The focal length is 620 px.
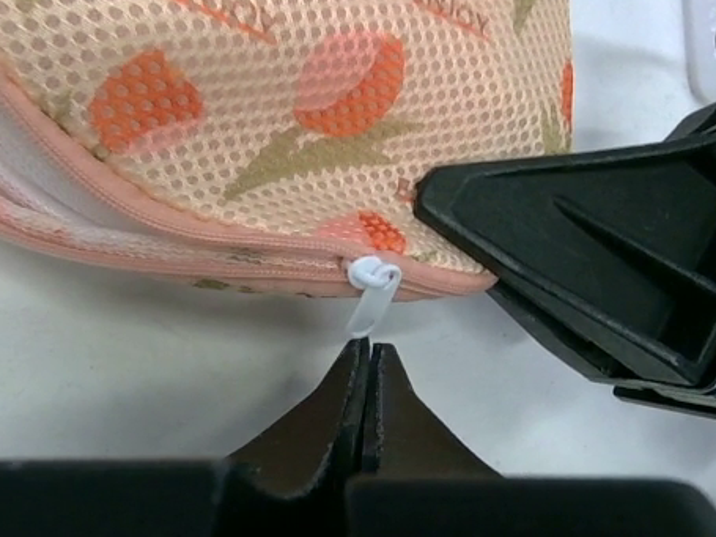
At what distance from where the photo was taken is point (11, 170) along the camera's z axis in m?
0.130

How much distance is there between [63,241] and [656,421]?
295 millimetres

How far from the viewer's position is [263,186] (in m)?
0.137

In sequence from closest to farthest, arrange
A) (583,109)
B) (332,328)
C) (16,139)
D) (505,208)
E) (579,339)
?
(16,139) → (505,208) → (579,339) → (332,328) → (583,109)

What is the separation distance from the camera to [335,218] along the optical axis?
141 millimetres

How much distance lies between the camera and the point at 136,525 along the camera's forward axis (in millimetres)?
32

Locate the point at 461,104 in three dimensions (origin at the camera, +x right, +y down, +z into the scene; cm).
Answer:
(2.6, -4.1, 15.4)

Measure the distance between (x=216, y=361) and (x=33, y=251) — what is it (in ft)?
0.180

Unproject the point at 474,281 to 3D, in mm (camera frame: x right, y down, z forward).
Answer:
(29, 3, 154)

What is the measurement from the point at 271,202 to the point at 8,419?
0.264 ft

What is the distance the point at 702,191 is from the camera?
161 mm

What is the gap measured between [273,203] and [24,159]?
4.9 centimetres

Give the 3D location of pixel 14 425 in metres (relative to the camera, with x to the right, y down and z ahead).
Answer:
(-0.080, 0.037, 0.148)

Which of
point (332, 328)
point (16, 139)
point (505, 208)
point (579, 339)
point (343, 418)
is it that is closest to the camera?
point (343, 418)

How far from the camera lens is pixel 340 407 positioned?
0.326 ft

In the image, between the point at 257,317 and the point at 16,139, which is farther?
the point at 257,317

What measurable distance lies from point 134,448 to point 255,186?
0.078 meters

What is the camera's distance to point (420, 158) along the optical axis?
0.152m

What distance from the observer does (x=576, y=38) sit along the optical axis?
1.047ft

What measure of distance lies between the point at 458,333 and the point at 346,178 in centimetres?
11.1

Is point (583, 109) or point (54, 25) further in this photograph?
point (583, 109)

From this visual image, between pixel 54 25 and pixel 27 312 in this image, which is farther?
pixel 27 312

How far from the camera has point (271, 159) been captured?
0.137 meters
